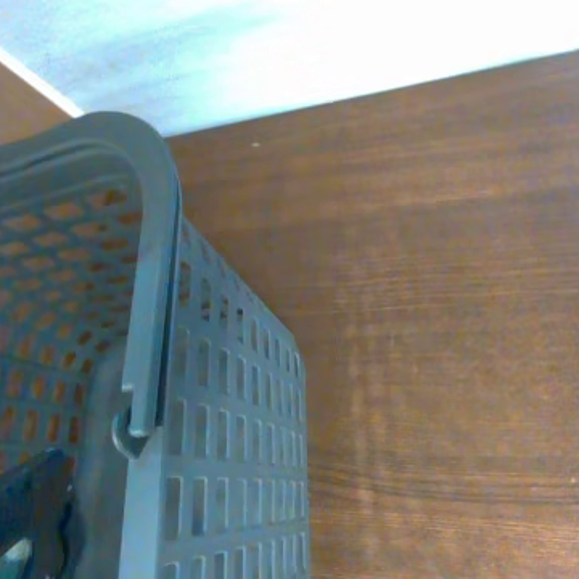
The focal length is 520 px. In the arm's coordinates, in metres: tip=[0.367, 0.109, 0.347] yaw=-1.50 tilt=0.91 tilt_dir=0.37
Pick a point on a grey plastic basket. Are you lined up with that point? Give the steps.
Grey plastic basket: at (16, 262)
Spot straight below the gripper: (496, 501)
Gap right in the image ≈ -0.309 m
Gap up in the image ≈ 0.161 m
Image right, in the arm's axes = (cos(yaw), sin(yaw)) = (cos(-1.50), sin(-1.50)) = (0.071, -0.997)
Image up, in the arm's axes = (-sin(yaw), cos(yaw)) = (0.997, 0.071)
Move = gap right * image right + gap up * image up = -0.309 * (0.071, -0.997) + 0.161 * (0.997, 0.071) = (0.139, 0.320) m
Goal = tip + move = (0.367, 0.109) + (0.139, 0.320) = (0.506, 0.429) m
Length of the move = sqrt(0.139^2 + 0.320^2) = 0.349 m
Lined up (within 0.02 m)? 0.349 >= 0.02, so no
